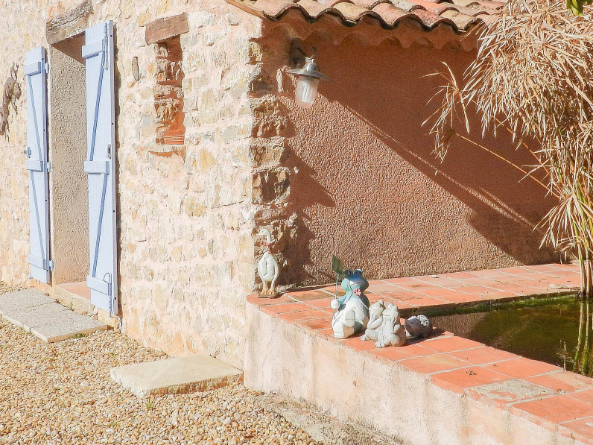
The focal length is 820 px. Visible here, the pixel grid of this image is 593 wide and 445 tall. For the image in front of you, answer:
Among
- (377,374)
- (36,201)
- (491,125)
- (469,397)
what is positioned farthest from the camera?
(36,201)

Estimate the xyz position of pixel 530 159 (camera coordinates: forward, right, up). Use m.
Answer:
(6.01, 1.75, 0.47)

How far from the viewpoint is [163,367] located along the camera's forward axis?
509cm

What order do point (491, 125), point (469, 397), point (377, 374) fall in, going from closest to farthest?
1. point (469, 397)
2. point (377, 374)
3. point (491, 125)

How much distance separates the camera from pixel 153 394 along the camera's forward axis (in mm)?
4693

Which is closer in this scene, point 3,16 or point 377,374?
point 377,374

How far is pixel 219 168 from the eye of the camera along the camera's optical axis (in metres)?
5.06

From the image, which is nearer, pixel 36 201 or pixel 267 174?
pixel 267 174

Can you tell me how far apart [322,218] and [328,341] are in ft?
3.88

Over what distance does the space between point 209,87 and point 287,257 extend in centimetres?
119

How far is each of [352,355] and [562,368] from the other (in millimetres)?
944

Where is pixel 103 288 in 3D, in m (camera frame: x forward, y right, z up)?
(6.64, -1.52, -0.52)

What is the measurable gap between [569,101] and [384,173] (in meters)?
1.26

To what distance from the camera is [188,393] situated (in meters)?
4.75

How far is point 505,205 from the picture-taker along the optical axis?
19.3 feet

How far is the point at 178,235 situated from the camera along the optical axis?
5624 mm

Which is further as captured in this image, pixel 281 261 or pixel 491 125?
pixel 491 125

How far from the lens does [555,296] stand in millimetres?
4967

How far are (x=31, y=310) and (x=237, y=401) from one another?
11.2ft

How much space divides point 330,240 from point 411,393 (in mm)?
1748

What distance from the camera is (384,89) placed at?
5.21 m

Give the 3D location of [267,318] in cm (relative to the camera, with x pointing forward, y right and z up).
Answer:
(449, -15, -52)

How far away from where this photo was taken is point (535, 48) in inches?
178
